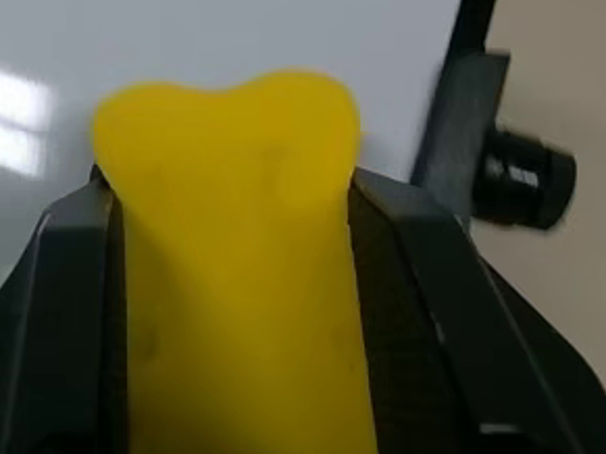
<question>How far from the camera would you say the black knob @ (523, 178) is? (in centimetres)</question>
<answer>The black knob @ (523, 178) sits about 12.1 cm away.</answer>
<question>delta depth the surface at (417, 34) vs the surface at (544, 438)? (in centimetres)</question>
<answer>Roughly 5.2 cm.</answer>
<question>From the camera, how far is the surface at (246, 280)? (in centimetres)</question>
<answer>About 9.3 cm.</answer>
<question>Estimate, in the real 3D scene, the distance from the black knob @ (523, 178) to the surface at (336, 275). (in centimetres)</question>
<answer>Close to 3.9 cm.</answer>
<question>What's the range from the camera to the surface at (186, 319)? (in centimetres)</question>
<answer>Somewhere near 9.2 cm.</answer>
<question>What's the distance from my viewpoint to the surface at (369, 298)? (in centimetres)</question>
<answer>I'd estimate 9.1 cm.</answer>
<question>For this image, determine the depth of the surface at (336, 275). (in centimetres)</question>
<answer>Its depth is about 9.5 cm.</answer>
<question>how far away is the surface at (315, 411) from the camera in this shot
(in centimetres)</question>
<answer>The depth is 9.0 cm.</answer>
